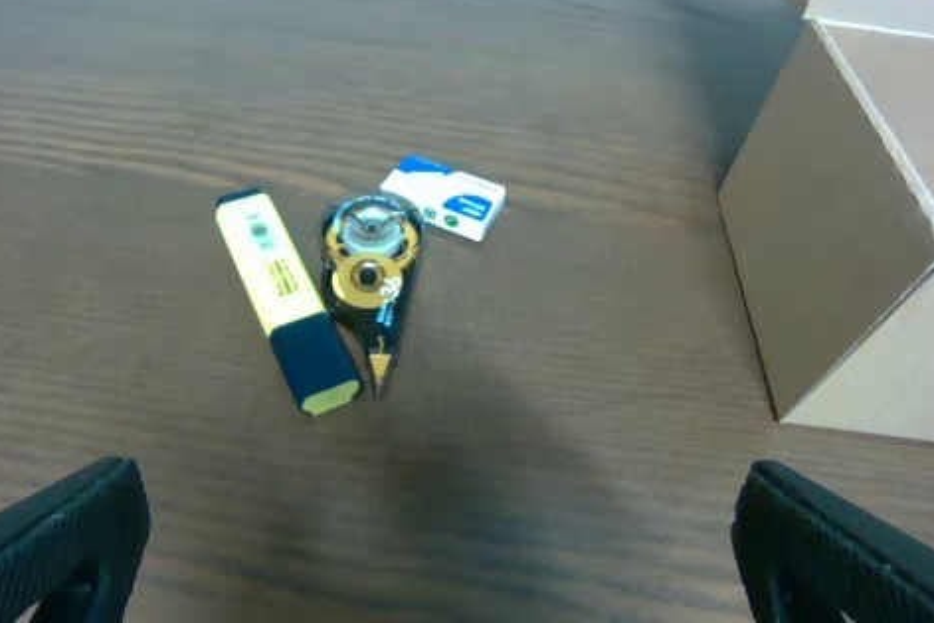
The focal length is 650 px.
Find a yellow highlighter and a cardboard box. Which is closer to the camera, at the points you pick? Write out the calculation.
Yellow highlighter: pixel (319, 368), depth ≈ 23.5 cm
Cardboard box: pixel (891, 196), depth ≈ 20.2 cm
Comparison: 20.2 < 23.5
Closer to the camera: cardboard box
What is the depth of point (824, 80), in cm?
24.7
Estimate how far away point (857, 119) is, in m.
0.223
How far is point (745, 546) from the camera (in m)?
0.094
